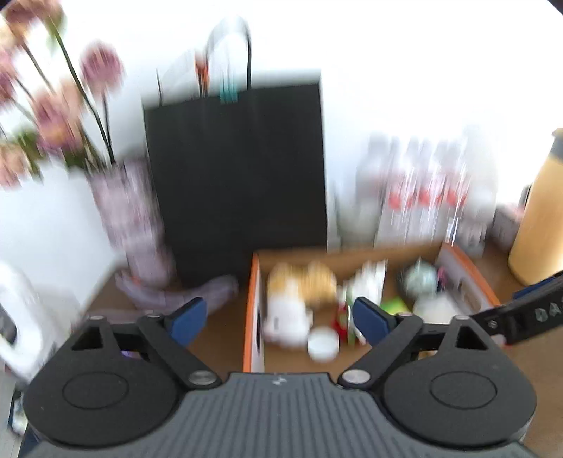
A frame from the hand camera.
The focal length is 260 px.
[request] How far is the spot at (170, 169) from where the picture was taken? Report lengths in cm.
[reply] 35.1 centimetres
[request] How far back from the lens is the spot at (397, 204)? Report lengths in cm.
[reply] 42.8 centimetres
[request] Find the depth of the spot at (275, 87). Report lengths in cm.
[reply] 29.9 centimetres
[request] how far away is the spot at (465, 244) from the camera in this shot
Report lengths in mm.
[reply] 471 millimetres
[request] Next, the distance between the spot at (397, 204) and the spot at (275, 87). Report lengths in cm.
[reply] 28.2 centimetres
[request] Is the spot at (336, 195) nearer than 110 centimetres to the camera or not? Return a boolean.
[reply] true
